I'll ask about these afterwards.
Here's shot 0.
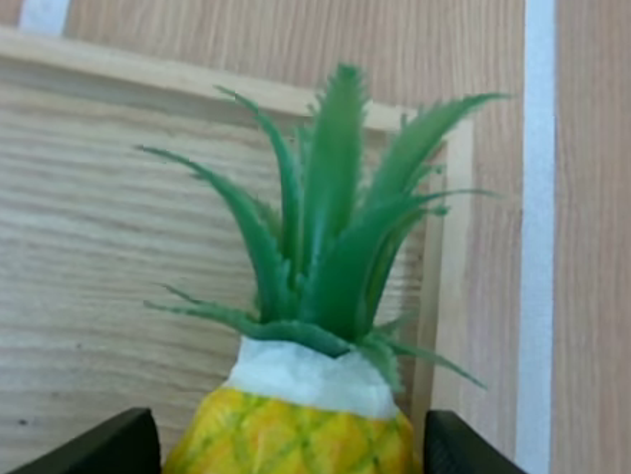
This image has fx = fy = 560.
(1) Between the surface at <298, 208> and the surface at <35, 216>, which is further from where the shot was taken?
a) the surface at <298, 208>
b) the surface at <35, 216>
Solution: b
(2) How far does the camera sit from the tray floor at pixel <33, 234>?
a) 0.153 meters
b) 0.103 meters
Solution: a
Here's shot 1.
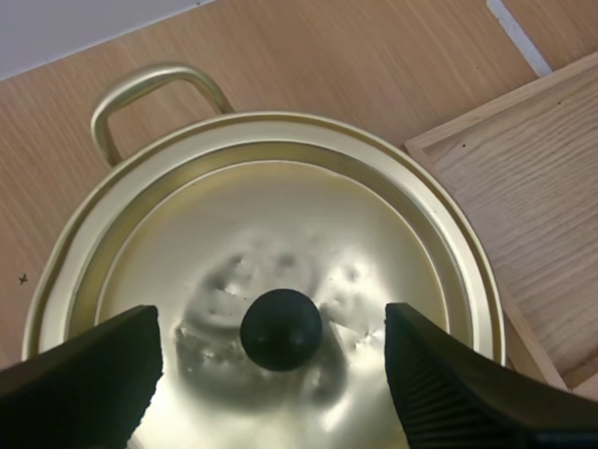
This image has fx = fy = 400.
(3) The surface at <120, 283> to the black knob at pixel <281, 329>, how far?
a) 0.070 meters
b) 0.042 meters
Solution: a
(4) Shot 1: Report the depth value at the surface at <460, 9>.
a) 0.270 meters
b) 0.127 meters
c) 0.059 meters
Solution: a
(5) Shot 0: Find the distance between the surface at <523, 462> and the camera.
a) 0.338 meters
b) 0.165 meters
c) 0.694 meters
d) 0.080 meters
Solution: b
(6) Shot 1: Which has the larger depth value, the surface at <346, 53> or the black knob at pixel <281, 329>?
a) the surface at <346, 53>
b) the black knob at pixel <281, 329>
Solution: a
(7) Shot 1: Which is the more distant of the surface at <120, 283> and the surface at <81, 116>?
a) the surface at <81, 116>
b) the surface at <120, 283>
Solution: a
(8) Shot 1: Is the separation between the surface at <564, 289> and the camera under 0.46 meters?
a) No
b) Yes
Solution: b
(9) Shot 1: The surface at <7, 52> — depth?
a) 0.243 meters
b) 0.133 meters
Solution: a
